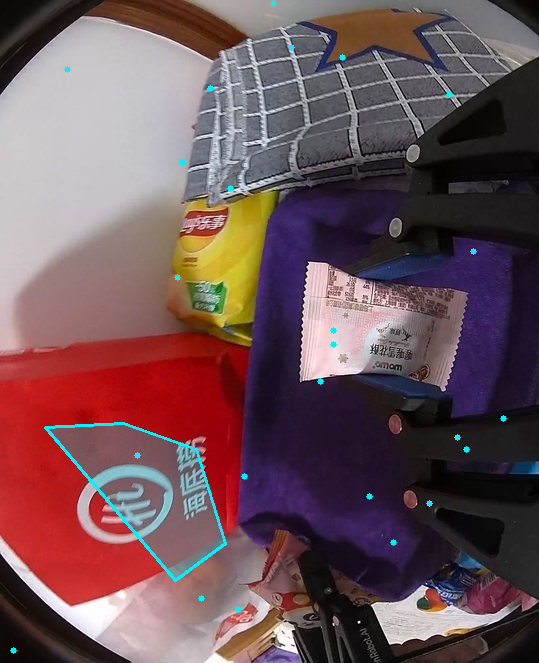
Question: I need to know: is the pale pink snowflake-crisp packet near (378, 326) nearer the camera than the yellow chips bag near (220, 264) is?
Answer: yes

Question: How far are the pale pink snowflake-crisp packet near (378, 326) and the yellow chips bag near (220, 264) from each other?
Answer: Going straight from the pale pink snowflake-crisp packet near (378, 326) to the yellow chips bag near (220, 264) covers 15.5 cm.

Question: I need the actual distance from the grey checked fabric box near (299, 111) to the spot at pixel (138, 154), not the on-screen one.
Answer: The Euclidean distance from the grey checked fabric box near (299, 111) to the spot at pixel (138, 154) measures 18.7 cm.

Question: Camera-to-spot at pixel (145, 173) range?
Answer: In this image, the depth of the spot at pixel (145, 173) is roughly 22.6 cm.

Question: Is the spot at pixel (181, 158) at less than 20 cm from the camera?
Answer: no

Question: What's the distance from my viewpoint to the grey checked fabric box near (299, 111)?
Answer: The grey checked fabric box near (299, 111) sits 17.3 cm from the camera.

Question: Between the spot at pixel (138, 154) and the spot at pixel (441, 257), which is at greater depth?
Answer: Between the spot at pixel (138, 154) and the spot at pixel (441, 257), the object deeper in the scene is the spot at pixel (138, 154).

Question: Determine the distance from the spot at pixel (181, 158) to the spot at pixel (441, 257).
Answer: The distance of the spot at pixel (181, 158) from the spot at pixel (441, 257) is about 32.6 cm.

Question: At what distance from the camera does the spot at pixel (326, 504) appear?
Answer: The camera depth at the spot at pixel (326, 504) is 20.0 cm.

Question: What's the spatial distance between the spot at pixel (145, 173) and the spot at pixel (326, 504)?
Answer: Straight-line distance, the spot at pixel (145, 173) to the spot at pixel (326, 504): 40.4 cm.

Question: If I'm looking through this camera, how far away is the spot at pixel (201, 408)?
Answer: The spot at pixel (201, 408) lies at roughly 17.7 cm from the camera.

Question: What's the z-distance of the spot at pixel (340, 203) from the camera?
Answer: The spot at pixel (340, 203) appears at a camera distance of 15.7 cm.

